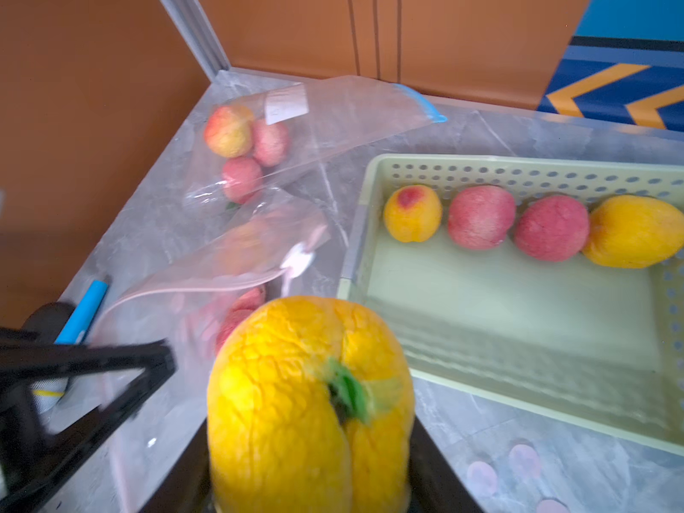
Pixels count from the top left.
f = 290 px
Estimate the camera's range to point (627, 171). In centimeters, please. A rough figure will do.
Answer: 28 centimeters
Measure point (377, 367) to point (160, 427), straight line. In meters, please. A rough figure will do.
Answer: 0.40 meters
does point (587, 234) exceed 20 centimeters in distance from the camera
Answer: Yes
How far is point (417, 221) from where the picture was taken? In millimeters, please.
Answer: 327 millimeters
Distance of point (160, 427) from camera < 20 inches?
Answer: Yes
